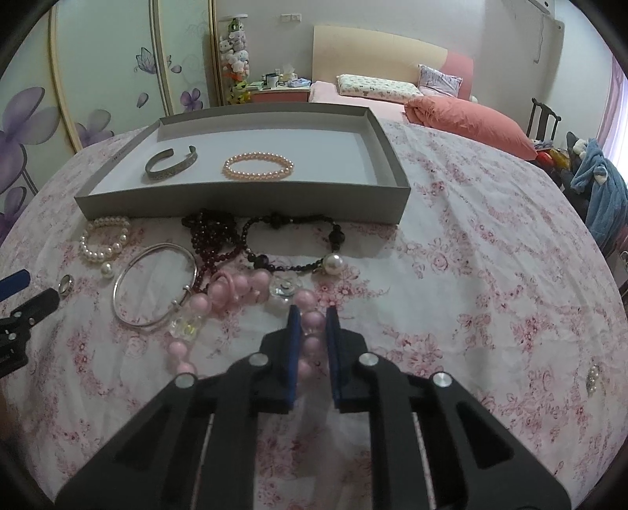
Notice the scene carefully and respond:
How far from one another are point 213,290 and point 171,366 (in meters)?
0.05

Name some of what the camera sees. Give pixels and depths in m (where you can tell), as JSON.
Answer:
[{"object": "pink bead bracelet", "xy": [236, 290]}, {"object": "orange quilt", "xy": [471, 121], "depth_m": 0.833}, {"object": "small brooch", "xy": [593, 377]}, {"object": "big pearl pendant", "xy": [334, 264], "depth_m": 0.145}]

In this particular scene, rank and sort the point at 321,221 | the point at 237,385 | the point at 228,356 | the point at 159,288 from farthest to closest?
the point at 321,221
the point at 159,288
the point at 228,356
the point at 237,385

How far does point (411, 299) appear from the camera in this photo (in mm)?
139

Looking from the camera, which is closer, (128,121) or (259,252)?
(259,252)

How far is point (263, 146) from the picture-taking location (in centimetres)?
25.8

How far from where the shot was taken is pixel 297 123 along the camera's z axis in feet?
0.97

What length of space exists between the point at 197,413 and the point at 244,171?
212 mm

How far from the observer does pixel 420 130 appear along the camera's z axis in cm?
32.6

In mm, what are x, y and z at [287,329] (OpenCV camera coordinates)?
(-11, 30, 97)

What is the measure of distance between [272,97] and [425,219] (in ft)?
6.32

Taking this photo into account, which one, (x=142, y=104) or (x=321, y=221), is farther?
(x=142, y=104)

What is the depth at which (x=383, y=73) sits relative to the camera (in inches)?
61.81

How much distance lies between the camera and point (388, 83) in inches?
57.87

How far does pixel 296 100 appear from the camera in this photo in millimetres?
1619

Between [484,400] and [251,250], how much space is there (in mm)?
178

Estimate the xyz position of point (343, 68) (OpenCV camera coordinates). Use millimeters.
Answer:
(261, -1595, 1583)

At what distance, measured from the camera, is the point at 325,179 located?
0.21 meters
